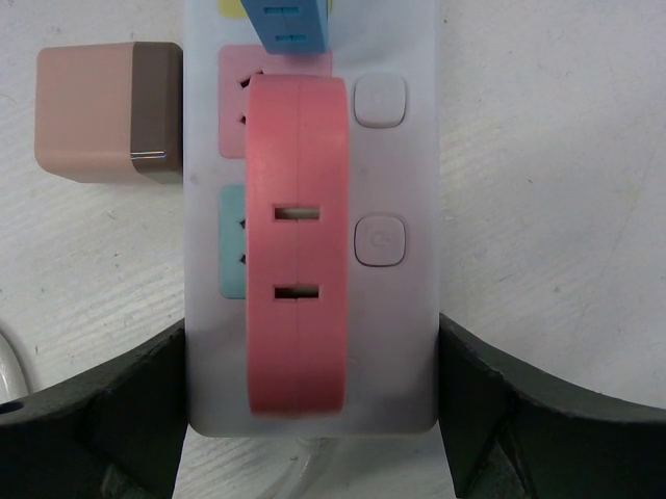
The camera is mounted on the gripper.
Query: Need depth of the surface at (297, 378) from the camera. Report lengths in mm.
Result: 91 millimetres.
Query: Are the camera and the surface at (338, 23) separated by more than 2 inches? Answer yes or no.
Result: Yes.
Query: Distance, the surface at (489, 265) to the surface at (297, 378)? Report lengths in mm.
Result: 88 millimetres.
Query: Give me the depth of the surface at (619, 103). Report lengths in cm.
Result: 14.7 centimetres.
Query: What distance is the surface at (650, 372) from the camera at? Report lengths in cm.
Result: 14.6 centimetres.
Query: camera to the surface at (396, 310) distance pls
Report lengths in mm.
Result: 115 millimetres.
